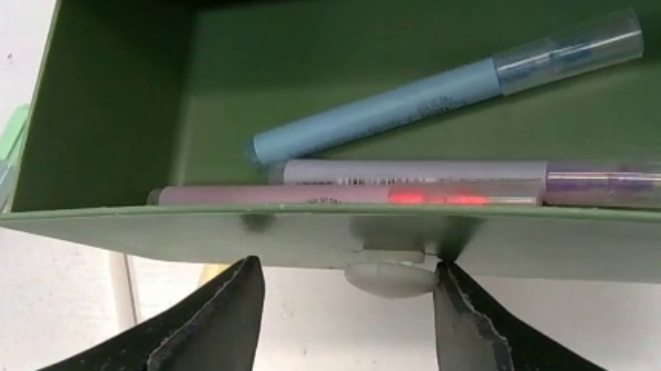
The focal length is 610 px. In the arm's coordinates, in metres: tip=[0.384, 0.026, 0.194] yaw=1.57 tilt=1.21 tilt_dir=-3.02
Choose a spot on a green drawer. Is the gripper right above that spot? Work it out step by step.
Green drawer: at (194, 45)
Going straight down, the gripper lands at: (348, 277)
Error right in the picture: about -0.066 m
Error up in the picture: about 0.090 m
Picture right, in the arm's axes = (cos(yaw), sin(yaw)) = (cos(1.57), sin(1.57)) = (0.001, 1.000)
Picture up, in the arm's axes = (-sin(yaw), cos(yaw)) = (-1.000, 0.001)
Move = error right * picture right + error up * picture up = -0.066 * (0.001, 1.000) + 0.090 * (-1.000, 0.001) = (-0.090, -0.066) m
Target = tip + move = (0.384, 0.026) + (-0.090, -0.066) = (0.294, -0.040) m
Distance to move = sqrt((-0.090)^2 + (-0.066)^2) = 0.112 m
Lined up (within 0.02 m)? 0.112 >= 0.02, so no
